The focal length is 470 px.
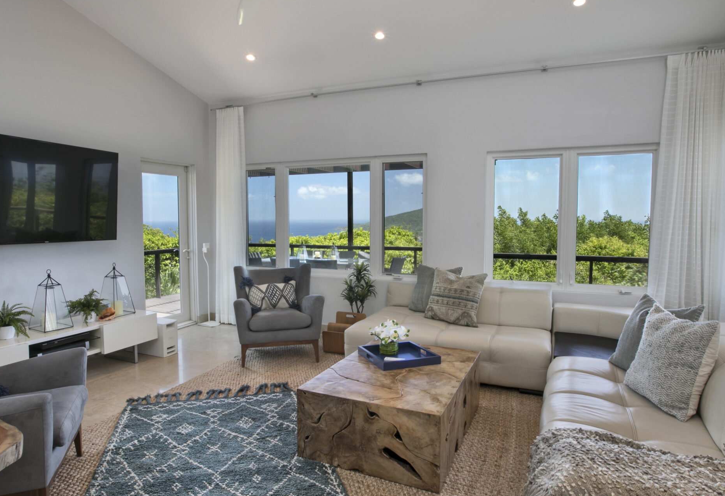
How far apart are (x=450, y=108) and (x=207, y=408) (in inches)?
143

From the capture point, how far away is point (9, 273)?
3.62 meters

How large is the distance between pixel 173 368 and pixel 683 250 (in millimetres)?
4467

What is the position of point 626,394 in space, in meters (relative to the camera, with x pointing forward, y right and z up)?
(2.56, 1.38, -0.78)

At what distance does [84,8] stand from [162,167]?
174 centimetres

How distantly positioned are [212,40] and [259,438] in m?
3.72

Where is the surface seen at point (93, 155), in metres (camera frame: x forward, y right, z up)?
(4.16, -2.48, 0.85)

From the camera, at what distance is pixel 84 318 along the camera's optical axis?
12.8 ft

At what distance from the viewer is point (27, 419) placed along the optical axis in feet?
5.80

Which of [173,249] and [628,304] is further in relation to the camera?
[173,249]

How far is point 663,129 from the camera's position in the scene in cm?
423

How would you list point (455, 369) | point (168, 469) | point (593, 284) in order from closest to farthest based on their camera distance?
point (168, 469)
point (455, 369)
point (593, 284)

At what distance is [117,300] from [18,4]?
2624 millimetres

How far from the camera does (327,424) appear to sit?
2426 mm

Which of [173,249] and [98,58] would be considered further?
[173,249]

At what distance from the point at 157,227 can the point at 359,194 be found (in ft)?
7.85

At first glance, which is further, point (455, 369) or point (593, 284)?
point (593, 284)

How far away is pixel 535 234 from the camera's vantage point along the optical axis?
4.80 meters

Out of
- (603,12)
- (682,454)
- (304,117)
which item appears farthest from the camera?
(304,117)

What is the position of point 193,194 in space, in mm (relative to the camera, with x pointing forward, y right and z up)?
(5775, -2142, 663)

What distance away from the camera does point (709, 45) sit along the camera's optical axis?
13.4ft

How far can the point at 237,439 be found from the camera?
270cm

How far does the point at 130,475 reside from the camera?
89.9 inches
